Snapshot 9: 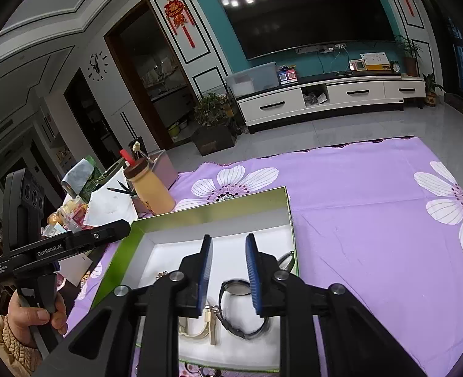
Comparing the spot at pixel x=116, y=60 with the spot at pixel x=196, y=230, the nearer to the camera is the spot at pixel x=196, y=230.
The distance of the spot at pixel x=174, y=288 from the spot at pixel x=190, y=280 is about 10 mm.
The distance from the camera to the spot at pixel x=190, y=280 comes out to 80 mm.
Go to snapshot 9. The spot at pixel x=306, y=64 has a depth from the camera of 1464 mm.
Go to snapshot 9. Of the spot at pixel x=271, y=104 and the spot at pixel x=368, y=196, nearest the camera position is the spot at pixel x=368, y=196.
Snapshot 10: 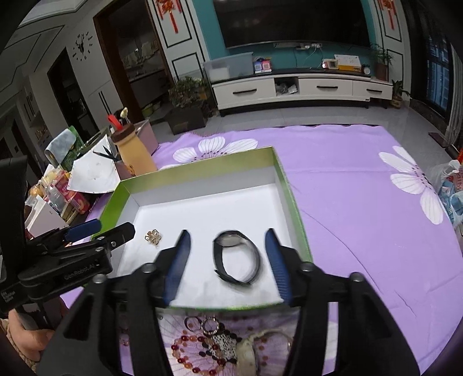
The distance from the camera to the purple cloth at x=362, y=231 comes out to 187 mm.
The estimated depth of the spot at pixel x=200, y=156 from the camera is 419 mm.
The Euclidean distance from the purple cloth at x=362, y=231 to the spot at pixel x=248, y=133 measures 354 mm.
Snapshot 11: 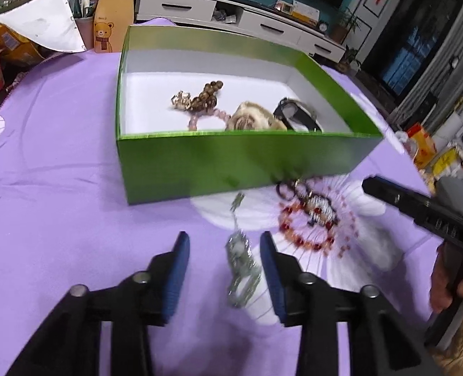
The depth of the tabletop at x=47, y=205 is 128 mm.
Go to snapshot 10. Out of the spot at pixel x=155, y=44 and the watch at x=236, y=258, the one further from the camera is the spot at pixel x=155, y=44.
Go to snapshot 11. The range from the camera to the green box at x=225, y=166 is 151 mm.
